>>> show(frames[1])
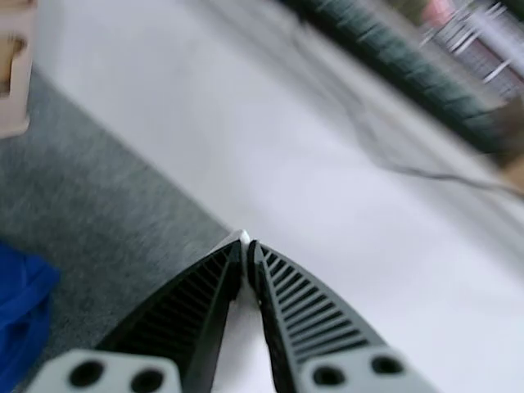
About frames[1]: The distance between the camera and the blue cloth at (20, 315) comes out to 28.3 centimeters.
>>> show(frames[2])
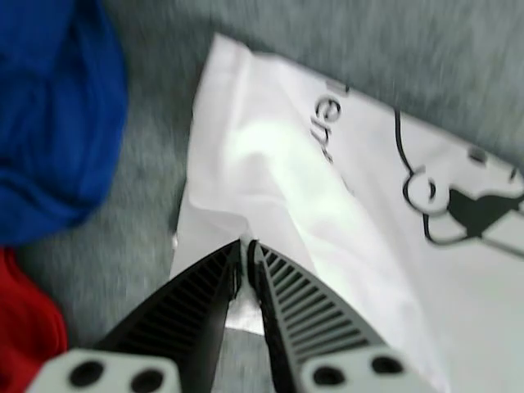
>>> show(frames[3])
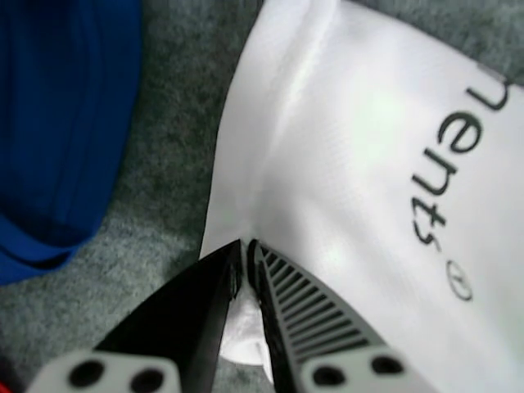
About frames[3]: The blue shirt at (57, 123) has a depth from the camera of 11.4 centimeters.
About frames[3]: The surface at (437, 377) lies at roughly 13.2 centimeters from the camera.
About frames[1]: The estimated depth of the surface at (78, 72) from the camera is 45.3 centimeters.
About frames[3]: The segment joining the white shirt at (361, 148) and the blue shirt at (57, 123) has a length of 9.5 centimeters.
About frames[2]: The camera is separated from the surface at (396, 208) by 20.4 centimeters.
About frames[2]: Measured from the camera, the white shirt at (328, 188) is 19.2 centimeters away.
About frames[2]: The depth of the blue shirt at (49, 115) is 18.7 centimeters.
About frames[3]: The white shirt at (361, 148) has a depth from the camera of 11.8 centimeters.
